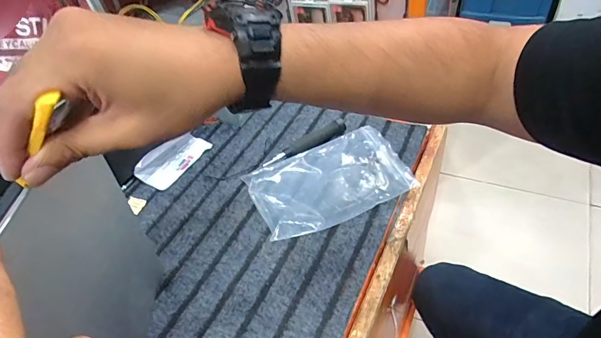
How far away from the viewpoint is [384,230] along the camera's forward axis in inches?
16.97

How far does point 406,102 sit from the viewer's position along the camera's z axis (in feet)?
1.006

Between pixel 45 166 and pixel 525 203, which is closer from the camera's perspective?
pixel 45 166

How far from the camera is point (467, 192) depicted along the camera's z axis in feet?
4.682

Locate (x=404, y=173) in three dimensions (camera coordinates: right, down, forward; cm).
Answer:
(13.0, 0.6, 47.4)

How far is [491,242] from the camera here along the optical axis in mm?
1319

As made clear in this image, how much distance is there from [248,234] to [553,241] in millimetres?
1242

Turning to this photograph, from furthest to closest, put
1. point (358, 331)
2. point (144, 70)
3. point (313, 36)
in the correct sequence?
point (358, 331) > point (313, 36) > point (144, 70)

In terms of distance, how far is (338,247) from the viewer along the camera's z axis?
0.426 m

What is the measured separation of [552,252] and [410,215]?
1111mm

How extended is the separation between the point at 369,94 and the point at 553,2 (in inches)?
82.29

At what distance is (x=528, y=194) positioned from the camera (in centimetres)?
137.2

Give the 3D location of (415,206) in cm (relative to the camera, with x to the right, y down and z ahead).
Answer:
(13.9, 4.6, 45.8)

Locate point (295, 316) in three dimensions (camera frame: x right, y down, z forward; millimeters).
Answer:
(-4, 146, 377)

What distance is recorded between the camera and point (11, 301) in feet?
0.577

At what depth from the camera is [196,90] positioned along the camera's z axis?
22.6cm

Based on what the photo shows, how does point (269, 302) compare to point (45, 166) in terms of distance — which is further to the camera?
point (269, 302)

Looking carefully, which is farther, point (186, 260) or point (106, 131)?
point (186, 260)

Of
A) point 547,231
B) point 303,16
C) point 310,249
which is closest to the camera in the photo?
point 310,249

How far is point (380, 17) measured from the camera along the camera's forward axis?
0.976m

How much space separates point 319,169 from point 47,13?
522 mm

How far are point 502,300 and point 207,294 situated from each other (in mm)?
445

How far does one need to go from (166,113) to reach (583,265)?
1454 millimetres
